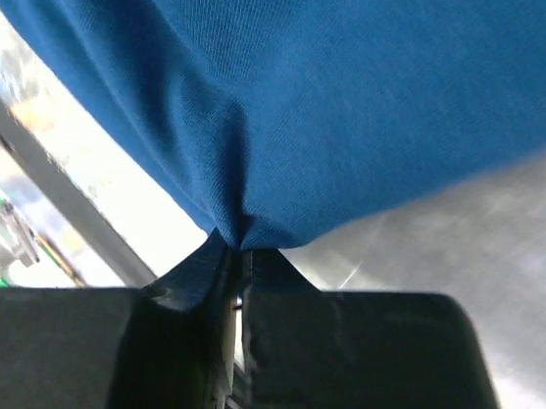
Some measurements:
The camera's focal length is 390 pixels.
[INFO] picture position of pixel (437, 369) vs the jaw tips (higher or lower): Lower.
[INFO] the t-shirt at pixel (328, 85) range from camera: 0.099 m.
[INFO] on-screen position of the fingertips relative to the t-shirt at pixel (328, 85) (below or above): Below.
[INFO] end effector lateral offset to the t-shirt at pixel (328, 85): Right by 0.023 m.
